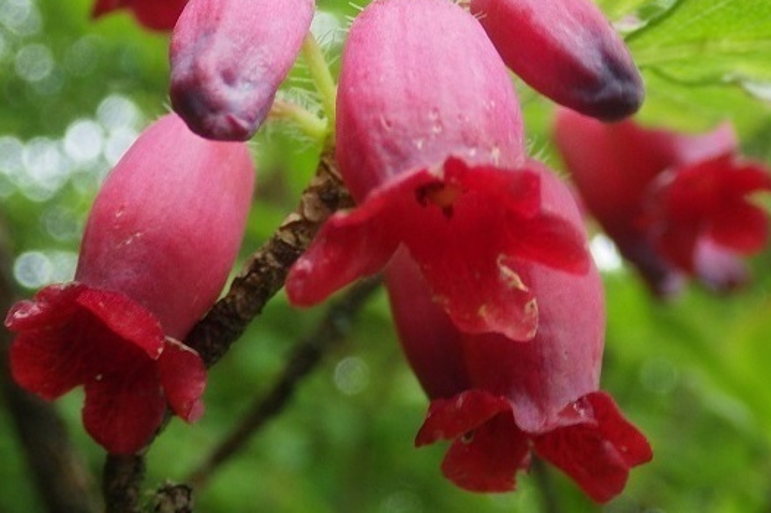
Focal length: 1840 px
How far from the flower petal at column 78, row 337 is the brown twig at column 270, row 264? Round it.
1 cm
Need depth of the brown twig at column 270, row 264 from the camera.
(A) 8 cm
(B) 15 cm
A
